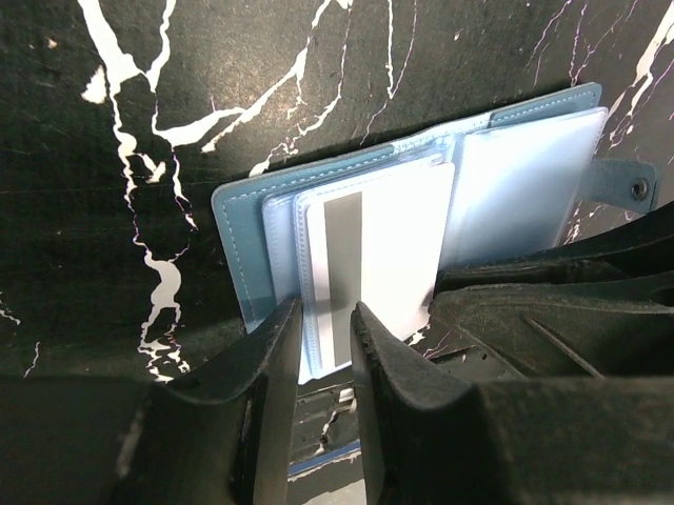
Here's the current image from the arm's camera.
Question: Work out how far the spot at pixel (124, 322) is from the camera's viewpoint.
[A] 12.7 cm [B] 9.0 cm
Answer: [A] 12.7 cm

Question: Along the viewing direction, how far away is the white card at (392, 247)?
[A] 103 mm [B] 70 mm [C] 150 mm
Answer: [C] 150 mm

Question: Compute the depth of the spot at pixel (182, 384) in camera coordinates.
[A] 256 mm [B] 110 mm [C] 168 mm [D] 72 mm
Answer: [D] 72 mm

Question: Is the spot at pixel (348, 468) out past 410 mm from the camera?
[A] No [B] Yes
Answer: [A] No

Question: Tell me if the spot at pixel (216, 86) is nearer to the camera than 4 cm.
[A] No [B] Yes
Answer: [A] No

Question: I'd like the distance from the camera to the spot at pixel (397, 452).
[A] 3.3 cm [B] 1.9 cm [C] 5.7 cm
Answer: [C] 5.7 cm

